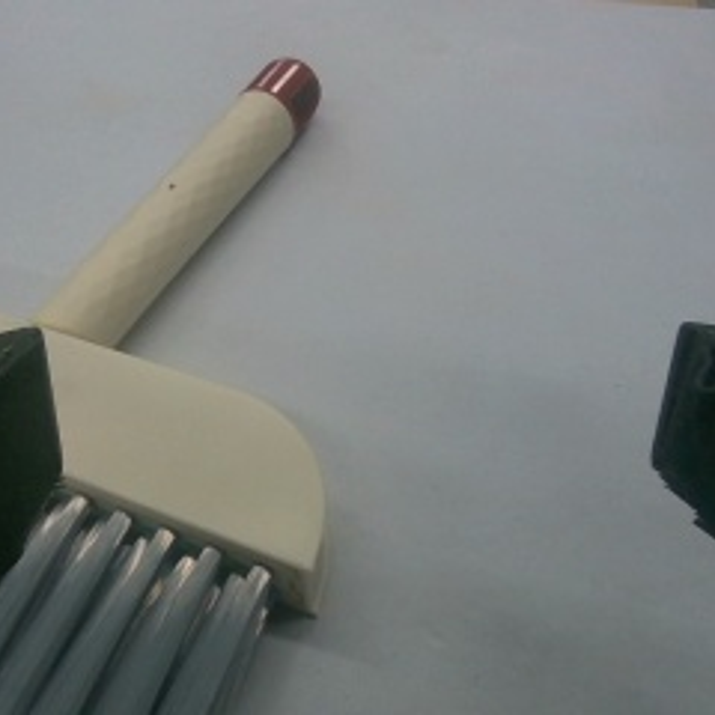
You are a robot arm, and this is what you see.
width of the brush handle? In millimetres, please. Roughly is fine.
21 millimeters
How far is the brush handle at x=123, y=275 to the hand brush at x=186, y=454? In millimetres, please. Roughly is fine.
60 millimeters
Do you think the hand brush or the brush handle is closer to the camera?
the hand brush
